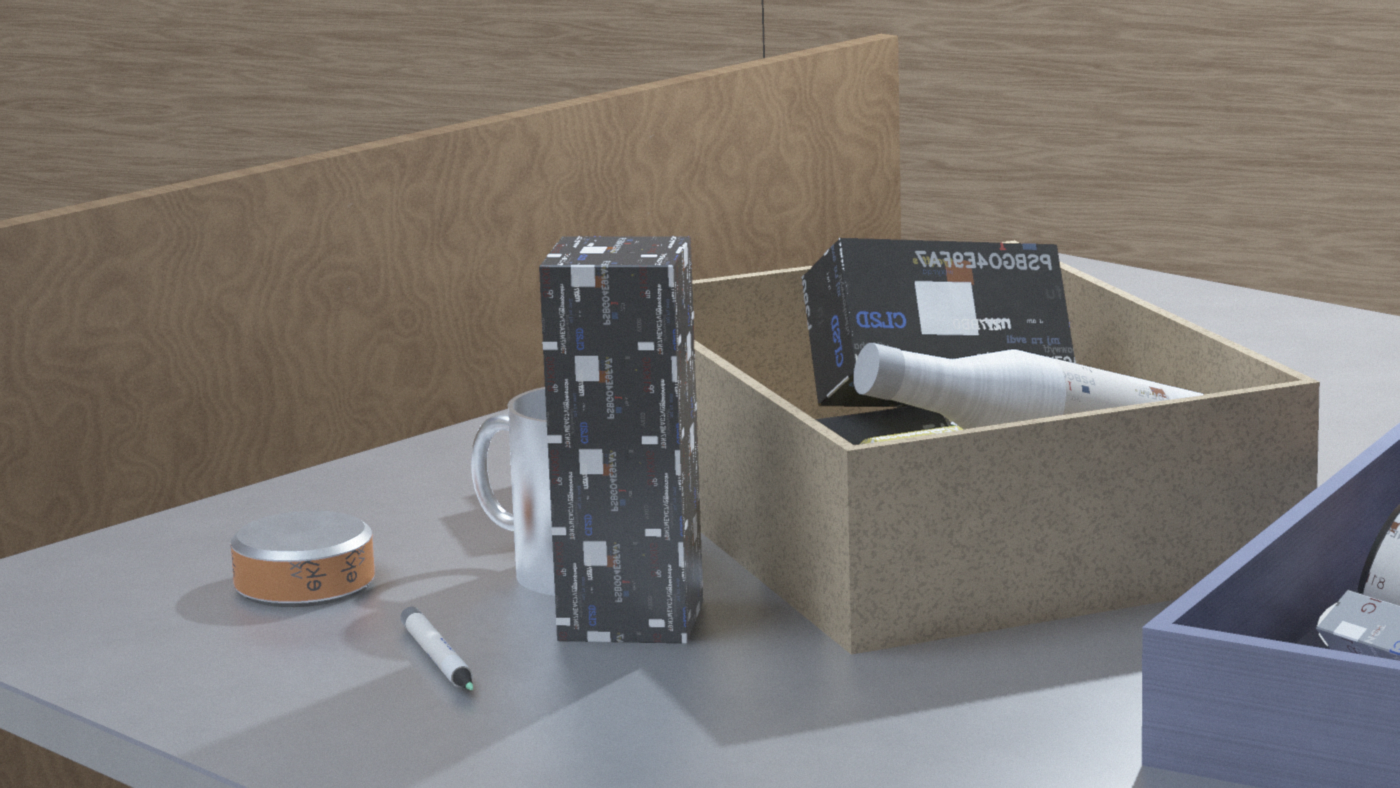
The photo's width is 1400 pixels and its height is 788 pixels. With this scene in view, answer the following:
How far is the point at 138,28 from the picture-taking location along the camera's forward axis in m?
5.10

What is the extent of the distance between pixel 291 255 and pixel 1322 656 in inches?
39.88

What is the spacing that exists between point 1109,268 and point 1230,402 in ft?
2.60

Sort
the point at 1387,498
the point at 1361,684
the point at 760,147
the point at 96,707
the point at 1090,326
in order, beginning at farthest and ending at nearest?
the point at 760,147 > the point at 1090,326 > the point at 1387,498 > the point at 96,707 > the point at 1361,684

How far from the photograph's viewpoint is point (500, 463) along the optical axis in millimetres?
2143

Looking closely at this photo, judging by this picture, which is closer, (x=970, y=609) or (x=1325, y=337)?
(x=970, y=609)

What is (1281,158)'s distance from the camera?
4393 mm

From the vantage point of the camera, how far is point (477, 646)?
180.6 cm

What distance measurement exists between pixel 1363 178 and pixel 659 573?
2760 millimetres

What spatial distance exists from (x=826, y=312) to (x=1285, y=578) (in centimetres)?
38.0

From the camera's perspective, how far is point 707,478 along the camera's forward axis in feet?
6.44

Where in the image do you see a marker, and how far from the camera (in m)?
(437, 648), 1.773 m

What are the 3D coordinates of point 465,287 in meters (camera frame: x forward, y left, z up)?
(2.449, 0.182, 0.083)

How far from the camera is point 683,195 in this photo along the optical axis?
8.533 ft

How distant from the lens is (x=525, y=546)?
6.203ft

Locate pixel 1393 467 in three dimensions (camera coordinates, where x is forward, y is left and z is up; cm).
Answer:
(187.5, -41.2, -4.4)

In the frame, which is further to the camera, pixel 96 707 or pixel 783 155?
pixel 783 155

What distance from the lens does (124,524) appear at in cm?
204.2
